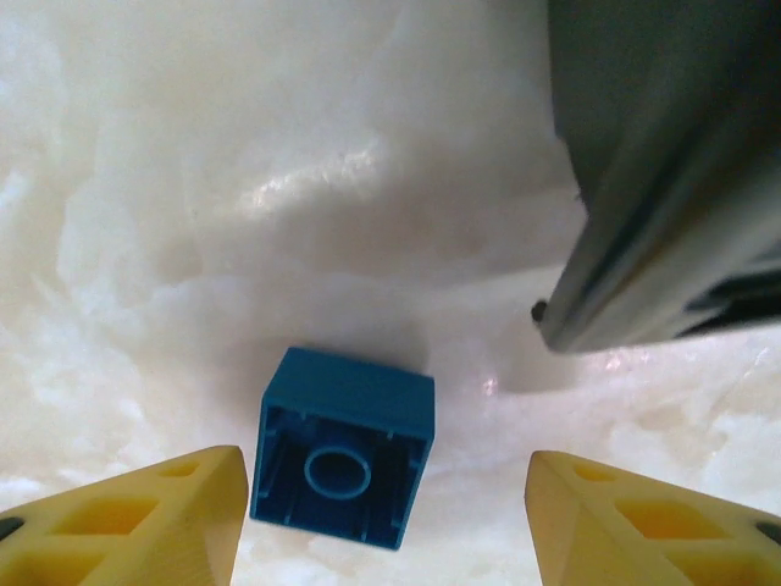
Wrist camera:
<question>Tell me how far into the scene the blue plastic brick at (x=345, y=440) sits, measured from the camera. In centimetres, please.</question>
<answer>Close to 9.1 cm.</answer>
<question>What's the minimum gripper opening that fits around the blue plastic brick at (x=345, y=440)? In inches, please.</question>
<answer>About 1.2 in.</answer>
